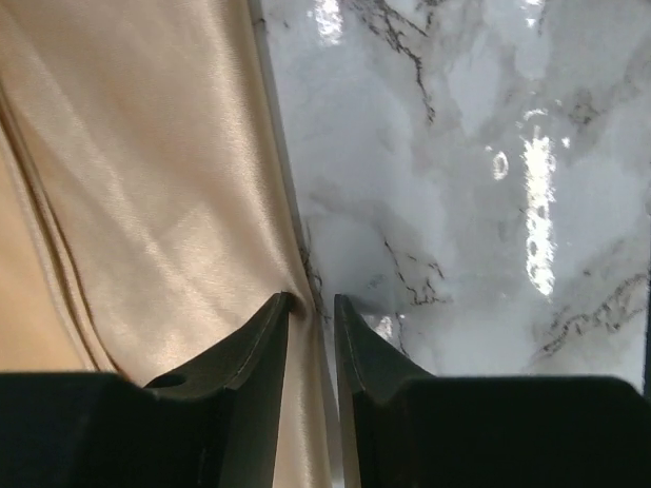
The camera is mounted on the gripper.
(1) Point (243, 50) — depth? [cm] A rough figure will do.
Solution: 13 centimetres.
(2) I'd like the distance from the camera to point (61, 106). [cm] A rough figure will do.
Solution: 15 centimetres.
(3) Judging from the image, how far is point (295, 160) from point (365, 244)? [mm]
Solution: 37 millimetres.
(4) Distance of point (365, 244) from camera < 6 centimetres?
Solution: No.
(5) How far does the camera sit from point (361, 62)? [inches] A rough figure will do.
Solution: 5 inches.
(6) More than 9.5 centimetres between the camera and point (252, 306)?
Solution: Yes.
